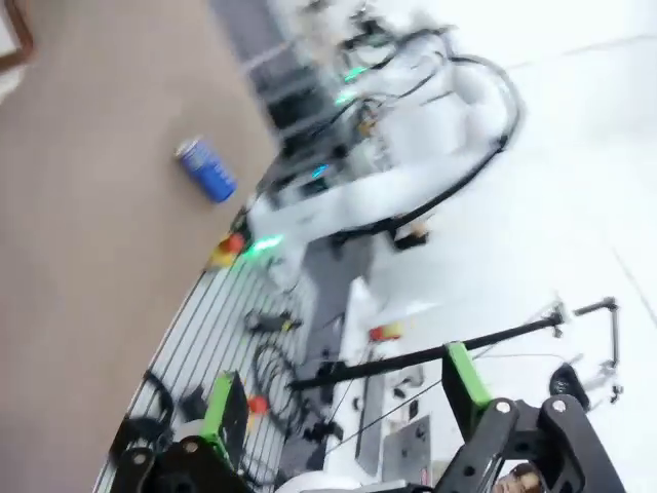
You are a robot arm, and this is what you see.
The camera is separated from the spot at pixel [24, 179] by 0.35 m.
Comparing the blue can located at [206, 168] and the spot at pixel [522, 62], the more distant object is the spot at pixel [522, 62].
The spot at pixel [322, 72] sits 2.33 m from the camera.
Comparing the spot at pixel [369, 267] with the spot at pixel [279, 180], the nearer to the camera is the spot at pixel [279, 180].
